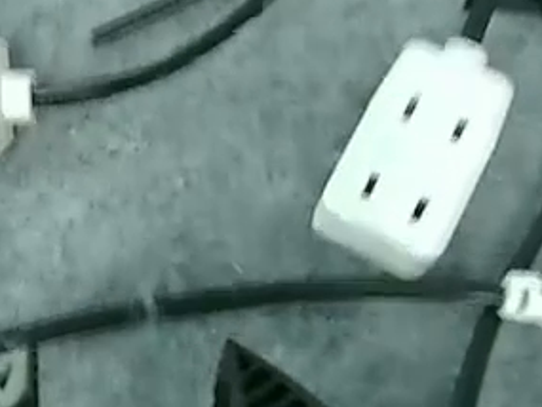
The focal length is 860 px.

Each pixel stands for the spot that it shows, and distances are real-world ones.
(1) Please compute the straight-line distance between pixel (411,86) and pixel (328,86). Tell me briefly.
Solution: Estimated: 2.8 cm.
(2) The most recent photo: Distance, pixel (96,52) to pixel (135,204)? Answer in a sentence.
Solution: That's roughly 4.7 cm.
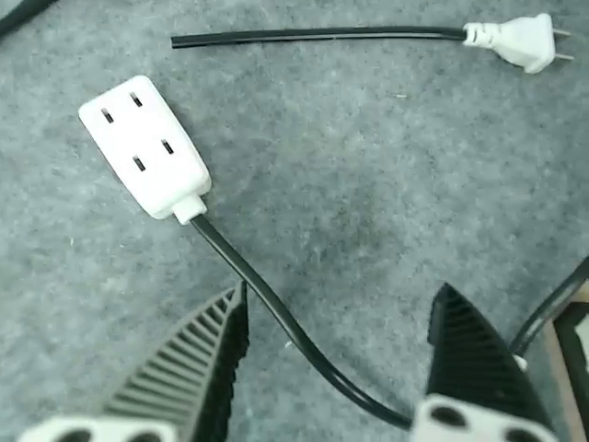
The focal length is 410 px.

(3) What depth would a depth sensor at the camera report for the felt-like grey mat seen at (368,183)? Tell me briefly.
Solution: 18.0 cm or so.
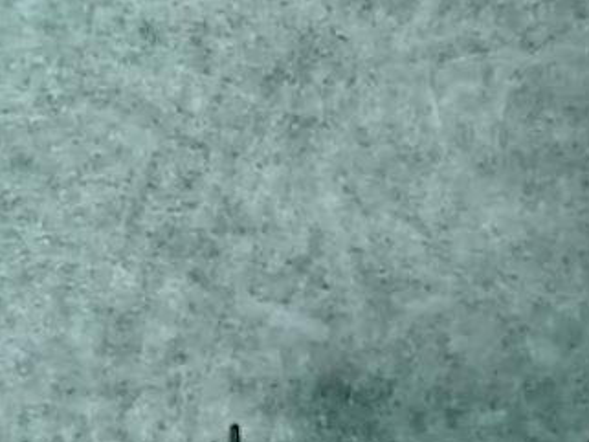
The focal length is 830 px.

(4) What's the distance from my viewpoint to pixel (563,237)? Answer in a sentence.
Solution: It's roughly 15.2 cm from the lens.
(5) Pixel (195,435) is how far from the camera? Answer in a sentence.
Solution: That's 14.9 cm.
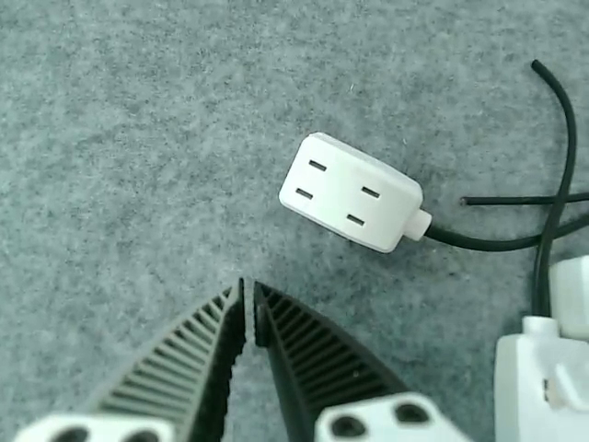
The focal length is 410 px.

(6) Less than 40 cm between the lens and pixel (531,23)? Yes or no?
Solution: yes
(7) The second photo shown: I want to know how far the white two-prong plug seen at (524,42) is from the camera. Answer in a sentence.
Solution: That's 18.5 cm.
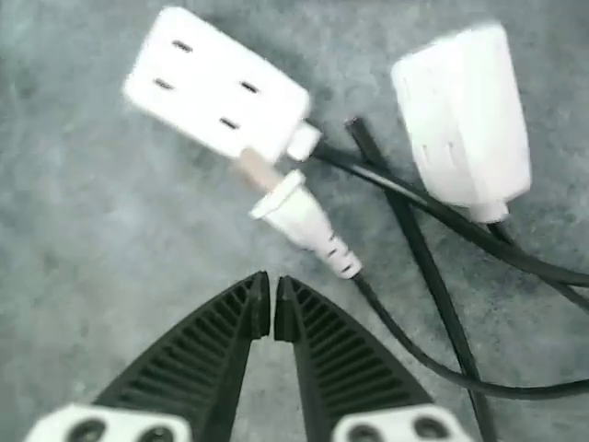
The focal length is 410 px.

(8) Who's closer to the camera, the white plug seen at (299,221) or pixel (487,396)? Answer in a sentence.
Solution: The white plug seen at (299,221) is closer to the camera.
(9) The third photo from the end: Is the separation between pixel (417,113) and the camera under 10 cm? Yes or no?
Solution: no
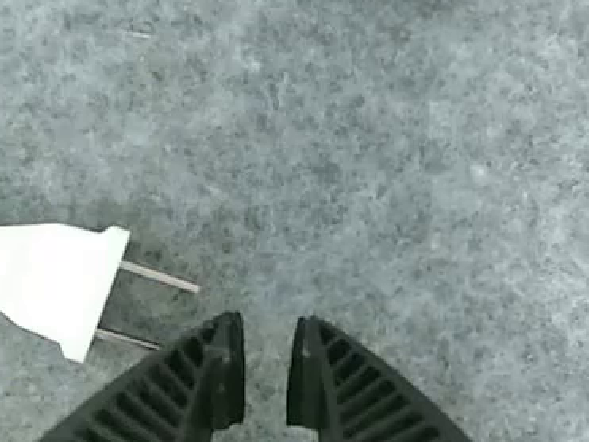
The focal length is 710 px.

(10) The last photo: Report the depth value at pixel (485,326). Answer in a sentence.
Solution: That's 14.2 cm.
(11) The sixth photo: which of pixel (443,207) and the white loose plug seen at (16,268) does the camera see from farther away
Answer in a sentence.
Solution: Pixel (443,207) is the more distant one.
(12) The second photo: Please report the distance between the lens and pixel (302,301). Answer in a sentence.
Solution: Pixel (302,301) sits about 16.7 cm away.
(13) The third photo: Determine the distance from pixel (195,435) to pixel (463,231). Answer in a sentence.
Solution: It's about 6.2 cm.
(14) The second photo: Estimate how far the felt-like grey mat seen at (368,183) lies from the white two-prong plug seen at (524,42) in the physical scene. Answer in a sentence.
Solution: It comes to 9.5 cm.
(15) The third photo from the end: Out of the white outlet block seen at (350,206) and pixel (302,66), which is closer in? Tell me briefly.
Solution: Closer: the white outlet block seen at (350,206)
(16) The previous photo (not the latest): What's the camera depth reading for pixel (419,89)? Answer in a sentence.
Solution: I'd say 12.5 cm.
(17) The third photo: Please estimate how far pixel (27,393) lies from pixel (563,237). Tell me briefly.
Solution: About 10.3 cm, straight-line.
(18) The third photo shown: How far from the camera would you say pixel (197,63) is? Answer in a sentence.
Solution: Its depth is about 16.3 cm.
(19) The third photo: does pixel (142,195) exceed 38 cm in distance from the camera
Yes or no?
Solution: no
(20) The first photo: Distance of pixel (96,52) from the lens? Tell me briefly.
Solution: 23.3 cm or so.
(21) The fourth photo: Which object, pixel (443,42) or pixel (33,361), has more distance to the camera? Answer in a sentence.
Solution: It's pixel (443,42).
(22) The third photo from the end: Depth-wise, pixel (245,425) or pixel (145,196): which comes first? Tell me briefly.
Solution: Pixel (245,425), it seems.
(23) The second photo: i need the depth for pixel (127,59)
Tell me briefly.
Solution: 18.0 cm or so.
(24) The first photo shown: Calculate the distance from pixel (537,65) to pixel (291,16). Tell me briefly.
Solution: Around 6.4 cm, point to point.
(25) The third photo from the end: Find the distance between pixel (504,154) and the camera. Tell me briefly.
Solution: About 18.9 cm from the camera.
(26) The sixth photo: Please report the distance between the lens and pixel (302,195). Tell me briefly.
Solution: Around 14.1 cm.
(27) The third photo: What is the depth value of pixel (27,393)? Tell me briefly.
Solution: About 15.3 cm.
